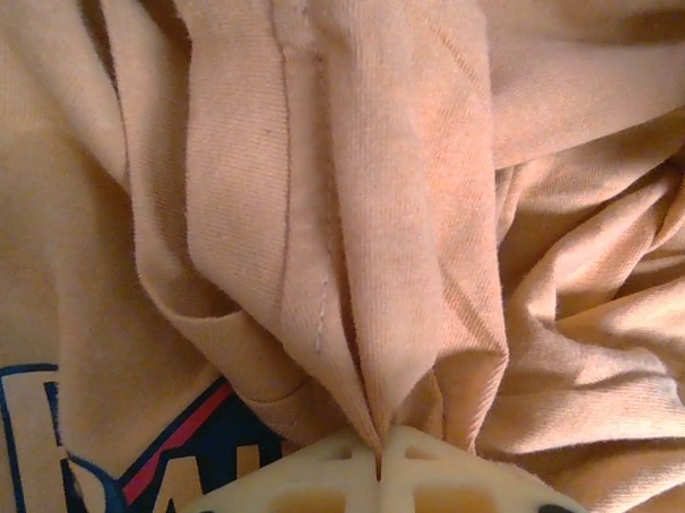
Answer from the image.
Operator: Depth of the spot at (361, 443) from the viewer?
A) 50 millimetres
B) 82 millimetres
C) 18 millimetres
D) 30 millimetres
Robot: B
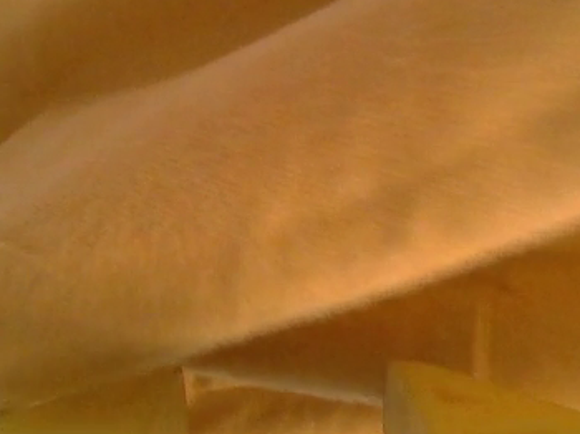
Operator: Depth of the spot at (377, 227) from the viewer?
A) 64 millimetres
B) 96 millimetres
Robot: A
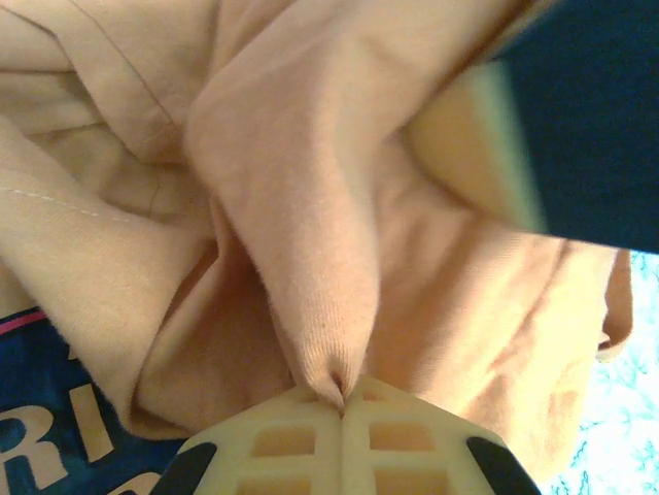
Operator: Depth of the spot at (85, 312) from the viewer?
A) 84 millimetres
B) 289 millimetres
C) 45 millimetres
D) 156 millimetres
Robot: A
